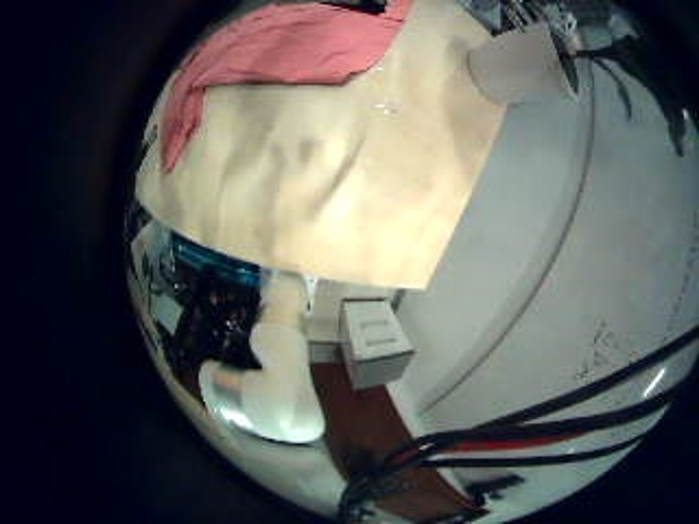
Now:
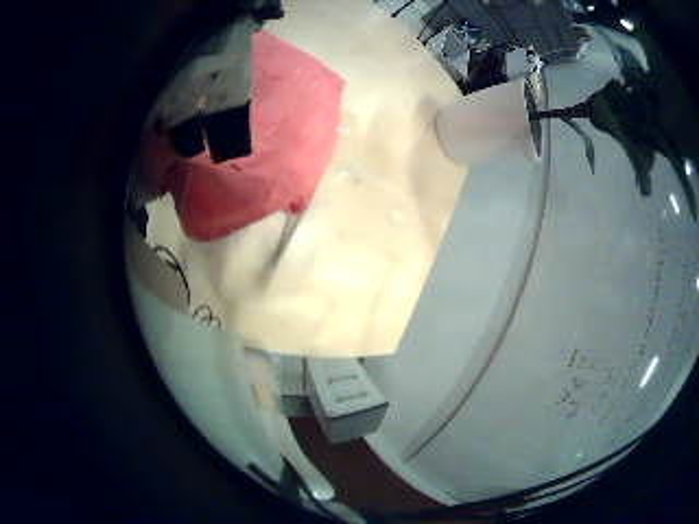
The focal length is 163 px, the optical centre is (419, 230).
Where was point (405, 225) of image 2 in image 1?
[440, 156]
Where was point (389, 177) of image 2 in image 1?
[424, 108]
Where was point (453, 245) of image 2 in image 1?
[491, 196]
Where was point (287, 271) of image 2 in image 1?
[328, 192]
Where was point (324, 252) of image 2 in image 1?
[363, 174]
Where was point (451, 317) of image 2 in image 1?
[483, 268]
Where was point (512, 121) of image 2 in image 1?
[540, 55]
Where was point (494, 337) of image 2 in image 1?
[524, 292]
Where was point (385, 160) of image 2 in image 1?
[419, 92]
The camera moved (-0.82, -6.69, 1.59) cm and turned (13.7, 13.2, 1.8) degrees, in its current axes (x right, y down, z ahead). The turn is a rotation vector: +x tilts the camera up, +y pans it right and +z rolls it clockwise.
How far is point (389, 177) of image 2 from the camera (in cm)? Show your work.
Match in image 1: (424, 108)
Lens distortion: too large to triangulate
Depth ≈ 30.2 cm
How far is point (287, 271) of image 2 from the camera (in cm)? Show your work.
Match in image 1: (328, 192)
Lens distortion: too large to triangulate
Depth ≈ 20.7 cm
